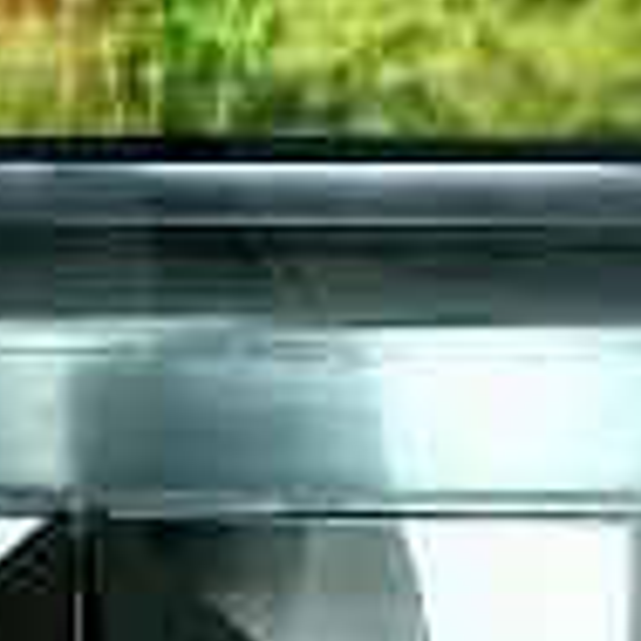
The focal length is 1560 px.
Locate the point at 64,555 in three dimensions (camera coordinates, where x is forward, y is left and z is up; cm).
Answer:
(17.8, 2.9, -2.7)

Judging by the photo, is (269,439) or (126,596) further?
(269,439)

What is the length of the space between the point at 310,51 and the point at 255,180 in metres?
0.028

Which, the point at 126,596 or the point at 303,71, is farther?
the point at 303,71

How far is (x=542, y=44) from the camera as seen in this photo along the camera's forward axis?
1.018 feet

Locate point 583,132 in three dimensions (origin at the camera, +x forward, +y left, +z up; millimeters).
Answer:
(319, -50, 37)

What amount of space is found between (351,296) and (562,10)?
2.62 inches

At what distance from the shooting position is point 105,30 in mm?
299

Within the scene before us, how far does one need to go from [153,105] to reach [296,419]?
0.068m

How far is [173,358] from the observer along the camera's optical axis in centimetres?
30.1

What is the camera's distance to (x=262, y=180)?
31.5cm

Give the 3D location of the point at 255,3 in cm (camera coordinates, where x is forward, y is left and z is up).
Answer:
(30.0, 1.2, 6.0)

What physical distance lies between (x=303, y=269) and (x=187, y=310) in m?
0.026

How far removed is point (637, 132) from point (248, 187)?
76 mm

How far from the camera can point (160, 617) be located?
16.2cm

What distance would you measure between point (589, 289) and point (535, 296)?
0.011 m

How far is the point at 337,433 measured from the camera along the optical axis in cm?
31.2

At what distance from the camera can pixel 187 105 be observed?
0.307 meters

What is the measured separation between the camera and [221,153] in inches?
12.29

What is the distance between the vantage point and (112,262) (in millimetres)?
312
